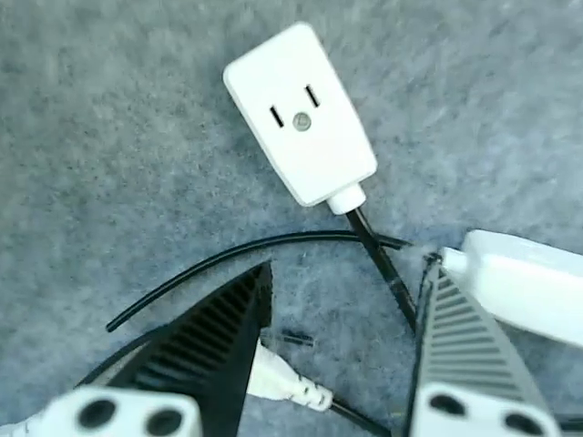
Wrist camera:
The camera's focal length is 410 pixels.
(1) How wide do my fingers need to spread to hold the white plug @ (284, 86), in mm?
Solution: about 29 mm
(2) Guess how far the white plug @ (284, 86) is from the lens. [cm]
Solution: about 12 cm
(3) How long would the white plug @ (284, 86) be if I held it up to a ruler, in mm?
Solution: about 56 mm
